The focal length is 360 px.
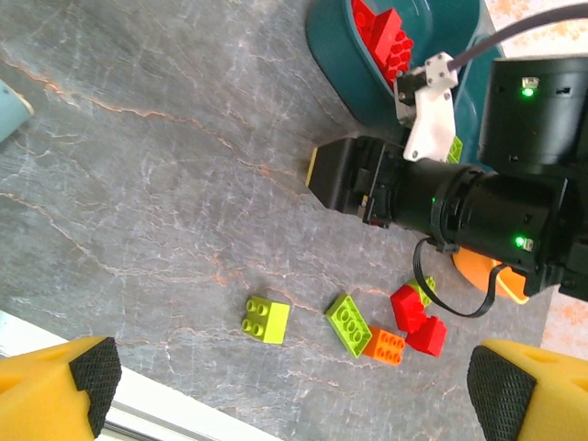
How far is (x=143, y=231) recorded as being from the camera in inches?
10.02

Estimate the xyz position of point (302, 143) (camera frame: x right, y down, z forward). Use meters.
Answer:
(0.013, -0.074, 0.345)

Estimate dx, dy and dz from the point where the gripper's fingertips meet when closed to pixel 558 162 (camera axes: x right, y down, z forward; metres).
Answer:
(0.141, -0.066, 0.095)

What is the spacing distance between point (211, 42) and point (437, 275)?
407 mm

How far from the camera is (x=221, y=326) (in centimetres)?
29.4

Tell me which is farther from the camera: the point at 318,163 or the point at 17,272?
the point at 318,163

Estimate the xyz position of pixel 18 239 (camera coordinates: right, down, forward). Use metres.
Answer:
(-0.159, 0.011, 0.210)

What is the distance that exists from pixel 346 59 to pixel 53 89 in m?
0.23

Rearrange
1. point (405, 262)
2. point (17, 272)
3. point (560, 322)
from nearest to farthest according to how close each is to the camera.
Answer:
point (17, 272)
point (405, 262)
point (560, 322)

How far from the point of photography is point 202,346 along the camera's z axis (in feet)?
0.93

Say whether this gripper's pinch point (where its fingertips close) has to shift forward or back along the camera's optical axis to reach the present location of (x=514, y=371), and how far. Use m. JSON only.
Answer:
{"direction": "back", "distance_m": 0.018}

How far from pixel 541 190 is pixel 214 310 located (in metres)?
0.24

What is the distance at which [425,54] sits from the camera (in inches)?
17.88

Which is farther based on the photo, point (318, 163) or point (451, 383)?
point (451, 383)

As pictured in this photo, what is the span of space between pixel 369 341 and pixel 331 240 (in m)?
0.12

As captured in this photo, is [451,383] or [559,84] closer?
[559,84]

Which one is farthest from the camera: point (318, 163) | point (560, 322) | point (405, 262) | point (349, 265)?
point (560, 322)

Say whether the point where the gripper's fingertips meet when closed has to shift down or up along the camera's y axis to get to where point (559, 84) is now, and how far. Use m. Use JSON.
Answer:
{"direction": "up", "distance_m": 0.102}

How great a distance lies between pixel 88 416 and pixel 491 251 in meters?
0.23

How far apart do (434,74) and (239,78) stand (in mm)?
153

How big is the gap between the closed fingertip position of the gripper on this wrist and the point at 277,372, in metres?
0.26

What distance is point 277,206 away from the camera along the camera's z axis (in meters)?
0.33

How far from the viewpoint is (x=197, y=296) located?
280 millimetres

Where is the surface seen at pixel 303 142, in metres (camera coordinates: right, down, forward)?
(0.014, -0.075, 0.346)

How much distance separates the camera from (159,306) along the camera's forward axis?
0.26m

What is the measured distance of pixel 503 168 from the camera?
8.08 inches

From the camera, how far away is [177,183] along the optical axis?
270mm
